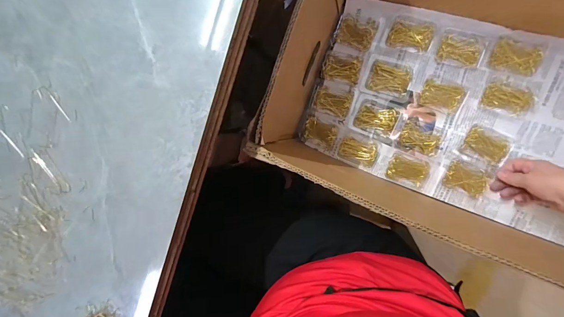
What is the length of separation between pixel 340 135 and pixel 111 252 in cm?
45.0

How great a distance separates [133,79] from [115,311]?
0.930 ft

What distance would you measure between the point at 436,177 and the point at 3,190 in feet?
2.30

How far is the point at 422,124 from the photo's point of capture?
21.36 inches

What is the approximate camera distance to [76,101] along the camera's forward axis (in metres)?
0.33

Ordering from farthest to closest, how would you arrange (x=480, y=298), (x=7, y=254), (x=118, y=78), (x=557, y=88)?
(x=480, y=298) > (x=557, y=88) > (x=7, y=254) > (x=118, y=78)

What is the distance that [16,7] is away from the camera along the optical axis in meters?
0.34

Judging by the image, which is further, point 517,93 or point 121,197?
point 517,93

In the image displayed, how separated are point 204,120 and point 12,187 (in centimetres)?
29.8

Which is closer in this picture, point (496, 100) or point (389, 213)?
point (389, 213)

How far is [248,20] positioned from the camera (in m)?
0.29

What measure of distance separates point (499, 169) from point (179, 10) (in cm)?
57.5

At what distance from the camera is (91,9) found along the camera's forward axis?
1.022ft

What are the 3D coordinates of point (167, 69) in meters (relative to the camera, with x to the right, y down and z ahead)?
(-0.123, -0.096, 0.303)

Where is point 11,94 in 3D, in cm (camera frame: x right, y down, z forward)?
(-34.9, -8.2, 36.2)

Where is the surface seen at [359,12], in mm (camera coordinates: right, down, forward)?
(152, -286, 551)

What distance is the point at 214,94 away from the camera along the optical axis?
29.1 cm

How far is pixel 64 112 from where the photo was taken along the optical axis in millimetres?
341

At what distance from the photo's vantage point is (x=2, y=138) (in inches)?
14.52

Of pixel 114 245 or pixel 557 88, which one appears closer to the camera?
pixel 114 245

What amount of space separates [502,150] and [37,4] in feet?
2.36

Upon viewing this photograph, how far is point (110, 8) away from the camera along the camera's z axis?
308 mm

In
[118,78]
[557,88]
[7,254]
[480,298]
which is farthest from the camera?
[480,298]
